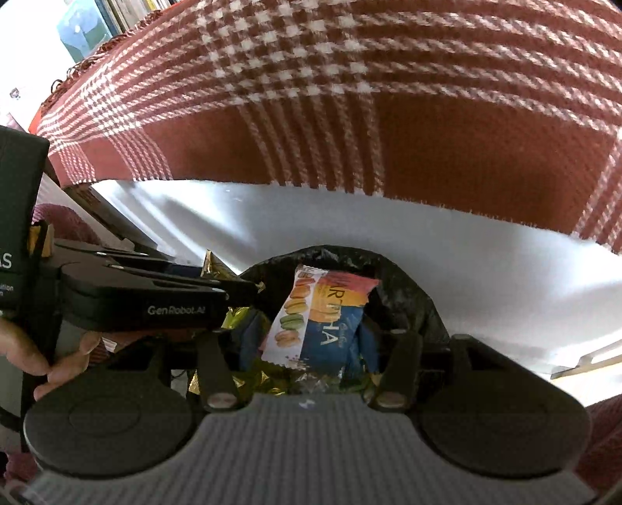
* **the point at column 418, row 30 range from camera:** 77 millimeters
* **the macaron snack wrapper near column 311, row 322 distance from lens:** 130 millimeters
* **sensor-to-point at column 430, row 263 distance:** 280 millimeters
